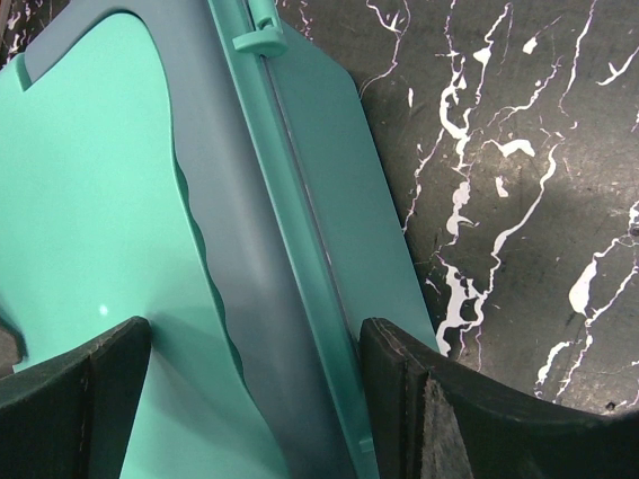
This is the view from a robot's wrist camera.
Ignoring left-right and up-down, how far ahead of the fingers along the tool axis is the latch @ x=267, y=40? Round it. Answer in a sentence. The gripper's remaining advance to be level with the latch @ x=267, y=40 is 0.06 metres.
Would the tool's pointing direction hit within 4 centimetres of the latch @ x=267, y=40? no
